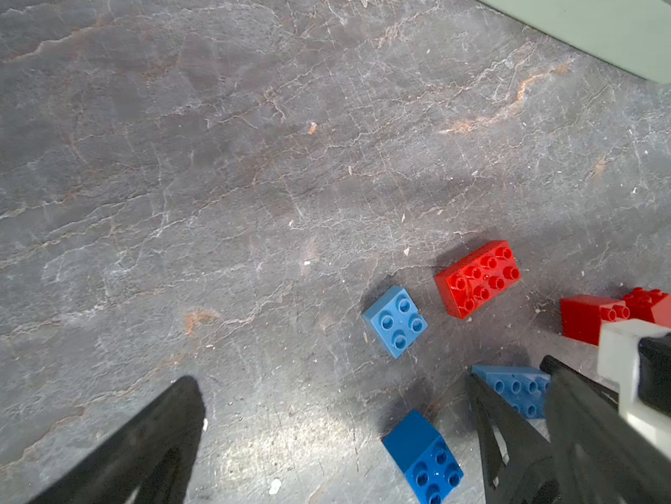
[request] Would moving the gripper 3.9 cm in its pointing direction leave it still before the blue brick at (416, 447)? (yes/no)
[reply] yes
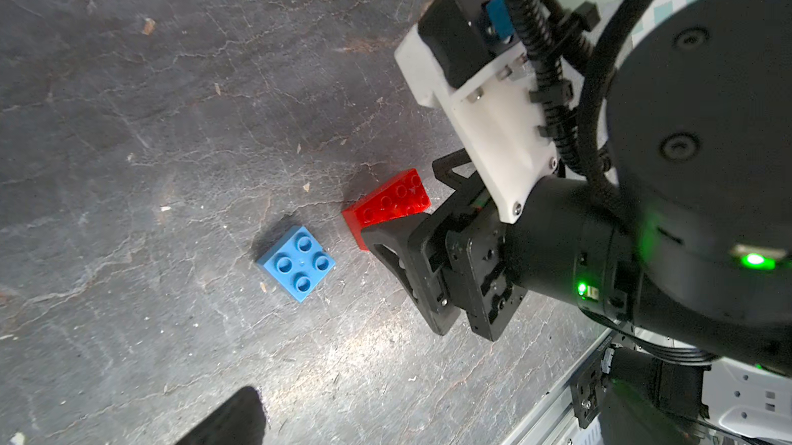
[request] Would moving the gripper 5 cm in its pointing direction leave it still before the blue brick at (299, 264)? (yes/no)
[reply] yes
